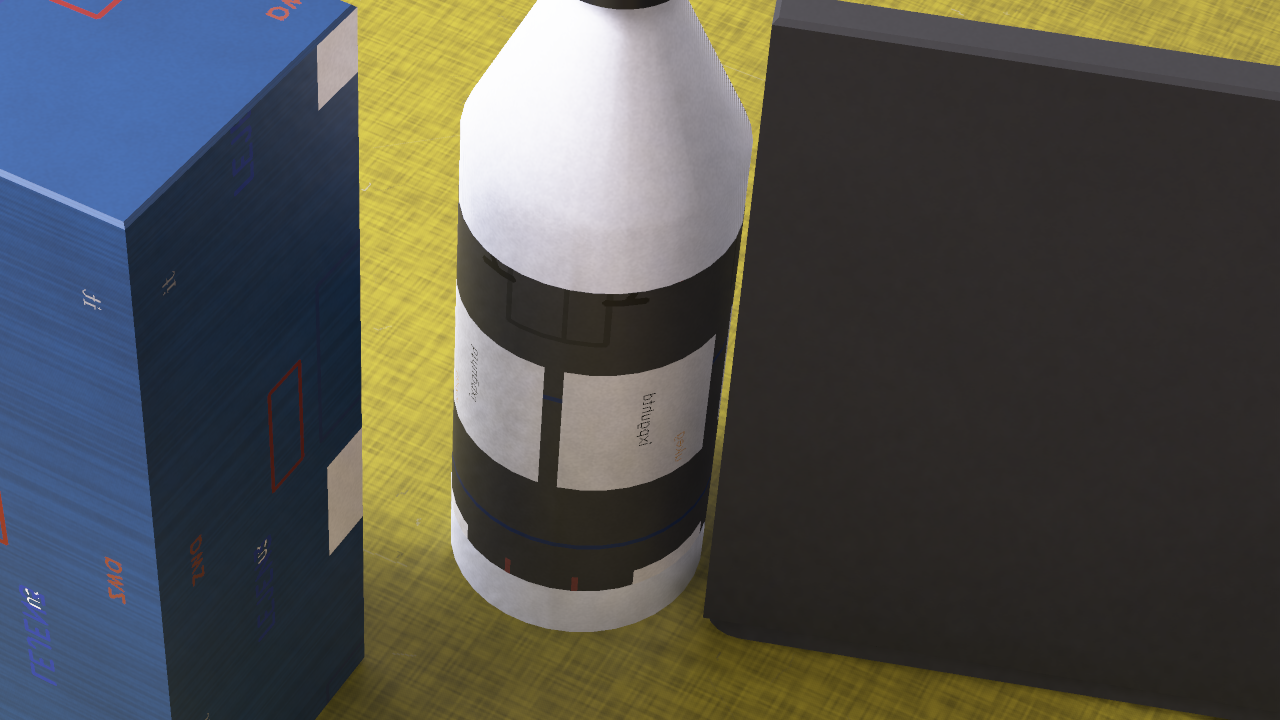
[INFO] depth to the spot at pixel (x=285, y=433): 52.5 cm
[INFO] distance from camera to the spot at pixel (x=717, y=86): 54.1 cm
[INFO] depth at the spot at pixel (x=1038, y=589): 58.5 cm
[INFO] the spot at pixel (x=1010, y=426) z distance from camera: 53.7 cm
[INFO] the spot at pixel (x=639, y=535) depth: 60.4 cm
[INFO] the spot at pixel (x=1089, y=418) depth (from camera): 53.0 cm
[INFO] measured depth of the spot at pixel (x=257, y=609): 54.6 cm
